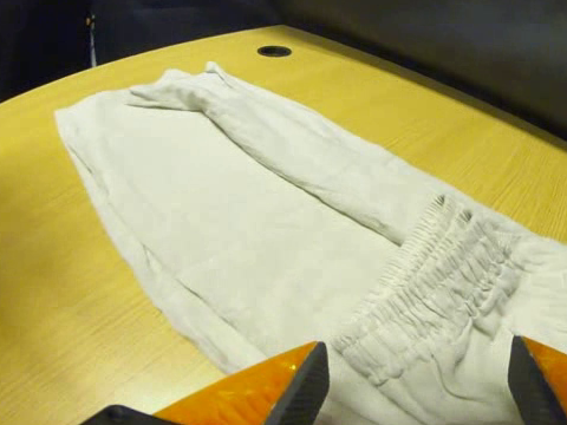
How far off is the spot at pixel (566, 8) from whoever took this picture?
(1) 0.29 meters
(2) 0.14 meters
(1)

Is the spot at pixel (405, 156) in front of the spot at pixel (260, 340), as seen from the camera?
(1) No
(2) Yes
(1)

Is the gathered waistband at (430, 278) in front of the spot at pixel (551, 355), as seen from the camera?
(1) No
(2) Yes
(1)

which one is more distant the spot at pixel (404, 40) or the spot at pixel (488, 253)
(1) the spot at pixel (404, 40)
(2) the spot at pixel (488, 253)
(1)

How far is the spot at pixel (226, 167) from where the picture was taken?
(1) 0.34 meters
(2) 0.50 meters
(1)

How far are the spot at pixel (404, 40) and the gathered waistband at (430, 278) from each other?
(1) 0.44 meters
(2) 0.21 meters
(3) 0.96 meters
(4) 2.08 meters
(1)

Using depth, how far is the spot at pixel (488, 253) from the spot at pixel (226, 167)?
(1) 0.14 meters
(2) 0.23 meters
(2)

